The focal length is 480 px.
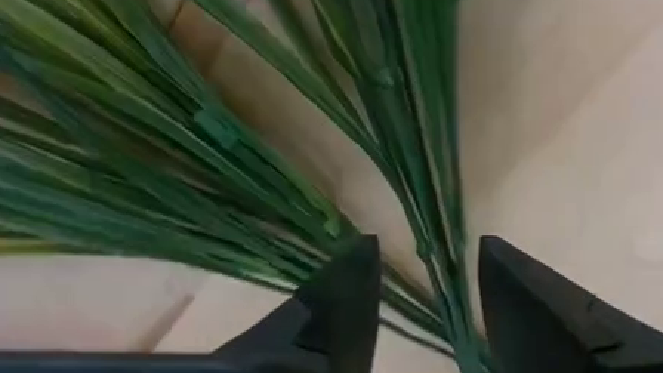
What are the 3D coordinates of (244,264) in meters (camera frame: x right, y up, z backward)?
(-0.024, -0.022, -0.140)

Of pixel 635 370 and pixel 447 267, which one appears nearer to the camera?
pixel 635 370

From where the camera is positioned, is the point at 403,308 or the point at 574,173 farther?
the point at 403,308

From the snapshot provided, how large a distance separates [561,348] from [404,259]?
0.248 feet

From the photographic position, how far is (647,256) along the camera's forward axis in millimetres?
136

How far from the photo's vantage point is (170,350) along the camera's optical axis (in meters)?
0.163

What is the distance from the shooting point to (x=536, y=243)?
0.448ft

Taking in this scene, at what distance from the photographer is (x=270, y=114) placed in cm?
12.2

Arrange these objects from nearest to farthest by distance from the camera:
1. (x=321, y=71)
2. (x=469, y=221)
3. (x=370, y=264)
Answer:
(x=370, y=264) < (x=321, y=71) < (x=469, y=221)

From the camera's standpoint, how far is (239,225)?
134 mm

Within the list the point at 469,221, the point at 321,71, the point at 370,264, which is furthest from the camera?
the point at 469,221

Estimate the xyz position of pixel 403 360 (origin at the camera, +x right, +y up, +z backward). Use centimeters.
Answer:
(2.4, -5.8, -15.8)

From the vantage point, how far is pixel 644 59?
109mm

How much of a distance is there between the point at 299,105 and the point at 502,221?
66mm

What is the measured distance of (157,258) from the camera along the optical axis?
14.3 cm

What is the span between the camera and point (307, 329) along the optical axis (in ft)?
0.214

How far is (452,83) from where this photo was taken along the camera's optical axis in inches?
4.43

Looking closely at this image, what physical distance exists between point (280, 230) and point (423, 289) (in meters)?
0.046

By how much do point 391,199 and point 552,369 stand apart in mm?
69

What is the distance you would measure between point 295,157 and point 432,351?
0.080 meters

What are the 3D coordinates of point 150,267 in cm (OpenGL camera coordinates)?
(-5.2, -2.4, -14.8)

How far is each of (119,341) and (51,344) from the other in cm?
2.2
